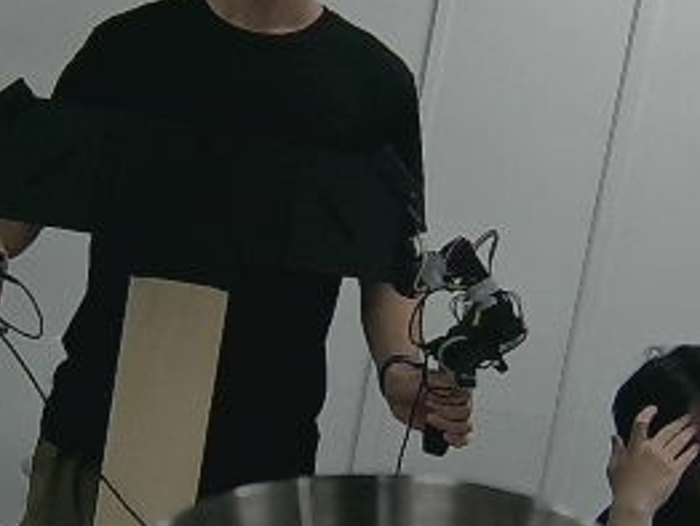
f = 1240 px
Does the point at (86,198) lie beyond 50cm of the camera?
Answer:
yes
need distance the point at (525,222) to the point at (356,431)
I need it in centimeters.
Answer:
approx 56.2cm
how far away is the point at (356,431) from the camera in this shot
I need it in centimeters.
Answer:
It's roughly 259.2cm from the lens.
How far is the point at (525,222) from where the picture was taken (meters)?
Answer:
Approximately 2.640m.
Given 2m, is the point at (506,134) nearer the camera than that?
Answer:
no
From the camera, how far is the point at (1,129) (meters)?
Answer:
1.149m from the camera.
